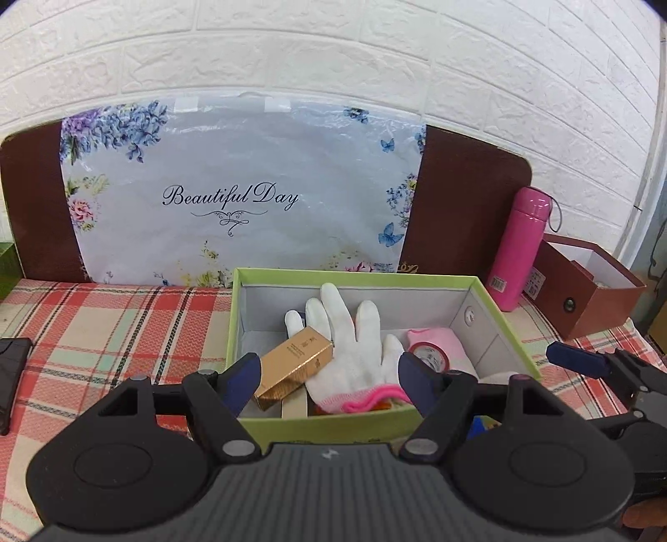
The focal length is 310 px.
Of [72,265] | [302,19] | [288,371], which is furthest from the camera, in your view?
[72,265]

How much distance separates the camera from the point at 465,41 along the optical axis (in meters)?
0.294

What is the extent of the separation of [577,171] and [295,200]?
0.538m

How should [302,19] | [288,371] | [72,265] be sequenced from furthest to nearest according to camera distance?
1. [72,265]
2. [302,19]
3. [288,371]

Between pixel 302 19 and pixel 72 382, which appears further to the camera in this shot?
pixel 302 19

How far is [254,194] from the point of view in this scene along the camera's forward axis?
36.3 centimetres

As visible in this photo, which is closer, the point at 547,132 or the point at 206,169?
the point at 206,169

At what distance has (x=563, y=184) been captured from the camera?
1.453 ft

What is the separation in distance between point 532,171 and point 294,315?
43.1 centimetres

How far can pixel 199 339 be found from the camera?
1.088ft

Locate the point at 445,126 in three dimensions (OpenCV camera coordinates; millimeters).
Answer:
(161, -214, 367)

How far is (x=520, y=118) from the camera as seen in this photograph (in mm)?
366

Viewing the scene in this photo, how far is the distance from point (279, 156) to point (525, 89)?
0.390m

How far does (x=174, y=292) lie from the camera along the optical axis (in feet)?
1.296

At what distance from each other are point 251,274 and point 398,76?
0.992ft

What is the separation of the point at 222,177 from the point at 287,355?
0.228m

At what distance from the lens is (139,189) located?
0.327m

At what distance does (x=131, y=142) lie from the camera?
0.953 feet

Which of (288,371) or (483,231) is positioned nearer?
(288,371)

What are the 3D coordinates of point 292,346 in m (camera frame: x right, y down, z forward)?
(-0.031, 0.055, 0.258)

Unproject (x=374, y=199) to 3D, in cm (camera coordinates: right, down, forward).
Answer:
(5.9, -10.8, 39.1)

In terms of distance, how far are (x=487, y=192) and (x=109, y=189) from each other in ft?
1.746

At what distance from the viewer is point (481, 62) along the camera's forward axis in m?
0.313
